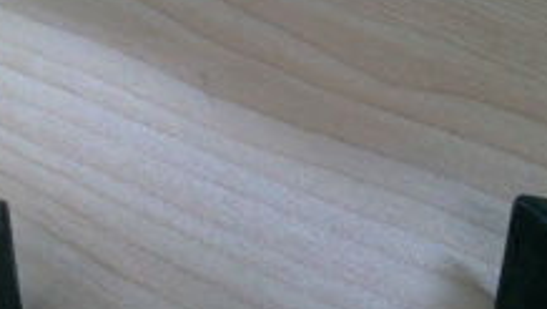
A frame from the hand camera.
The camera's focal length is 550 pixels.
[request] Looking at this photo, is the spot at pixel (417, 290) farther from the camera than the spot at pixel (442, 101)? (yes/no)
[reply] No
[request] Tell me if the spot at pixel (116, 164) is nearer to the camera than 240 millimetres. (yes/no)
[reply] Yes
[request] Depth to the spot at pixel (154, 99), please.
[reply] 120 millimetres
[request] What is the depth value of the spot at pixel (156, 182)?
[reply] 110 millimetres
[request] how far away is the spot at pixel (21, 106) from the spot at pixel (365, 38)
[reply] 81 millimetres
